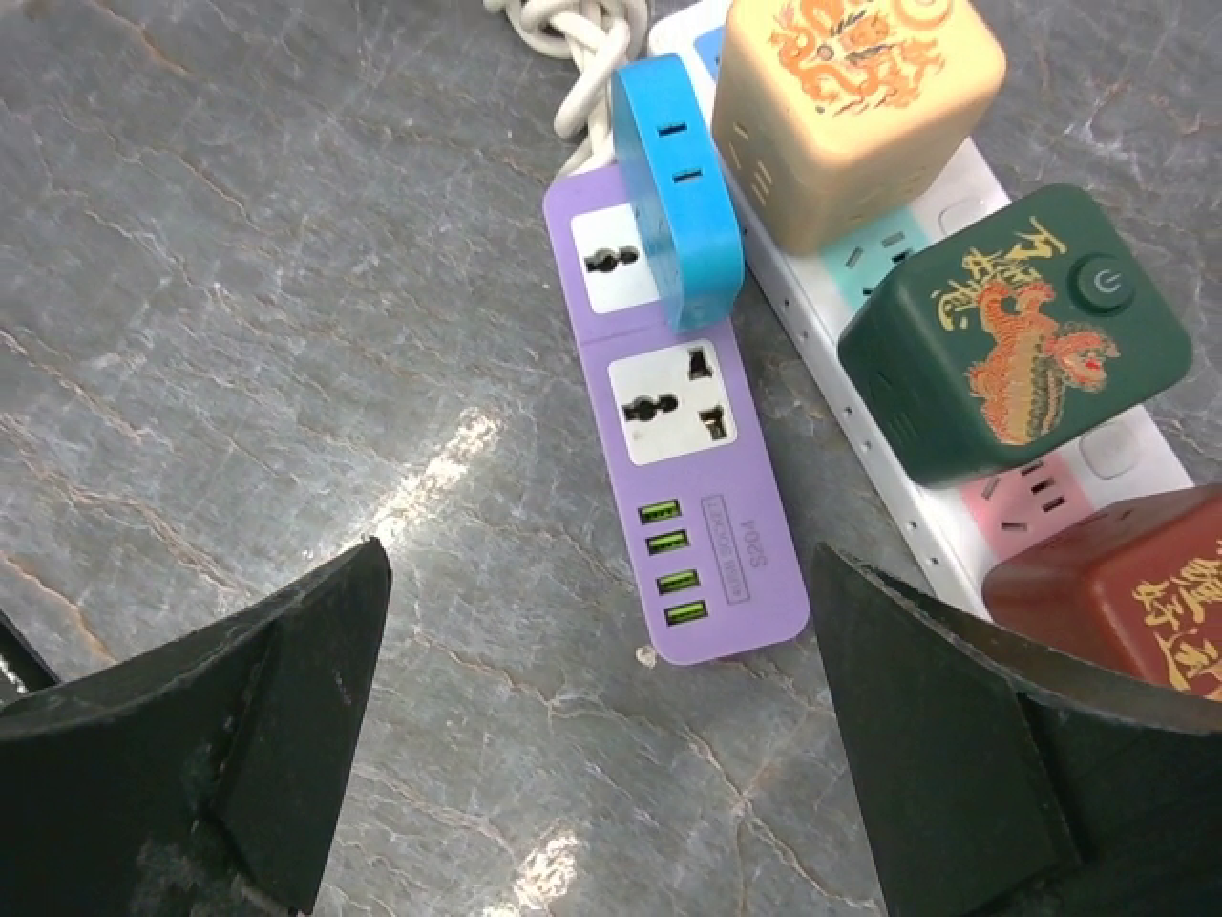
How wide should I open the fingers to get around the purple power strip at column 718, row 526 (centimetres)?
4.8 centimetres

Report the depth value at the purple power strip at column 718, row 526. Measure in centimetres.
22.5 centimetres

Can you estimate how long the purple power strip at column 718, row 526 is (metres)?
0.157 metres

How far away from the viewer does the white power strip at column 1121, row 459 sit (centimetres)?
22.3 centimetres

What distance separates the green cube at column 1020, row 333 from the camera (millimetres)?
173 millimetres

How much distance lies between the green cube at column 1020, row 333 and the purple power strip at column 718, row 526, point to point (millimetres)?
95 millimetres

